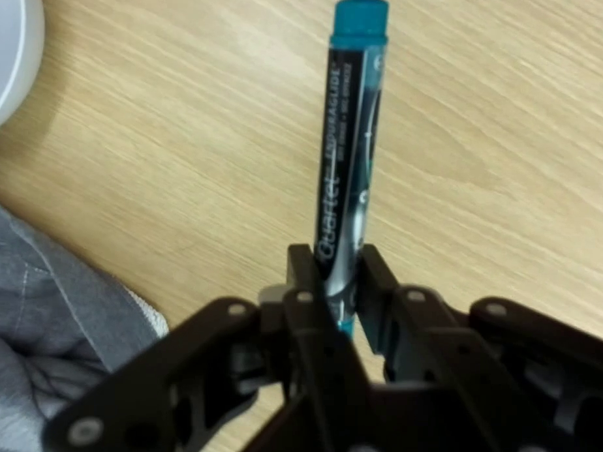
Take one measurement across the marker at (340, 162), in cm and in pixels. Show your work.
Real size ≈ 1.4 cm
Opposite edges: (321, 160), (370, 166)
Size in the image = √((370 − 321)² + (166 − 160)²) = 49 px
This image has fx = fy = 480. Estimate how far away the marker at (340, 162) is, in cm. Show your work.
Depth = focal length × real size / size in the image = 480 × 1.4 / 49 = 13.7 cm
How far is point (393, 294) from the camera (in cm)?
12.9
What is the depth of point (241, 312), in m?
0.118
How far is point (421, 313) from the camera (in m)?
0.119
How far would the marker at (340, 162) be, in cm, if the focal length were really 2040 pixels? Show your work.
Depth = focal length × real size / size in the image = 2040 × 1.4 / 49 = 58.3 cm
